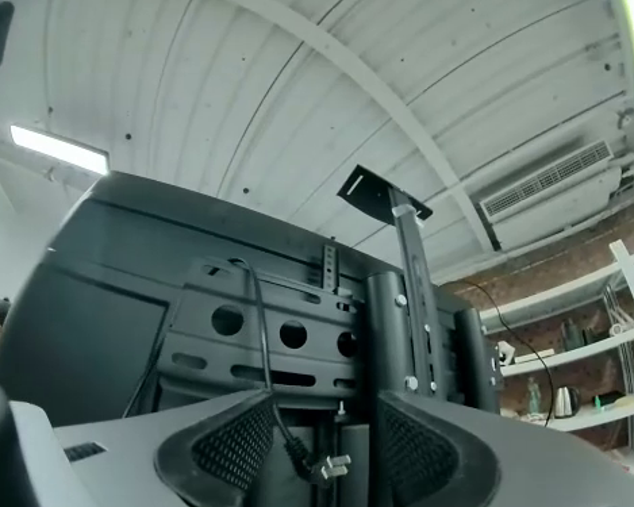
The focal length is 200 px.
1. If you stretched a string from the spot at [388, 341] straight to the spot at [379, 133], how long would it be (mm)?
Approx. 1564 mm
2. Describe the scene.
The back of a large dark screen fills the middle of the view, held by a metal bracket and dark upright posts, with a power cable and plug hanging down in front. Two dark, textured gripper fingers reach in from the bottom. Behind it are a pale ribbed ceiling with a lit lamp, an air conditioning unit, and white shelves against a brick wall.
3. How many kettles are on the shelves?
Just one.
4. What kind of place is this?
It's an indoor room with a curved, pale ribbed ceiling and a brick wall on the right.
